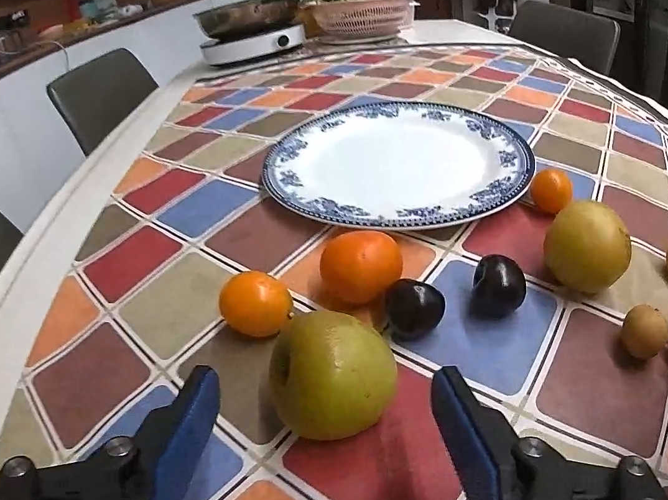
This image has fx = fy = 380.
The arm nudges the green apple directly toward the small orange seen at (552, 189). In which image direction does the green apple move, right or left?
A: right
B: left
=> A
Someone behind the camera is looking at the green apple. Which way should they turn their head to see the small orange seen at (552, 189), right or left?
A: right
B: left
=> A
If the true camera distance of the green apple were mistakenly recorded as the distance of the small orange seen at (552, 189), would the recorded value for the small orange seen at (552, 189) be too high or too low?
A: too low
B: too high
=> A
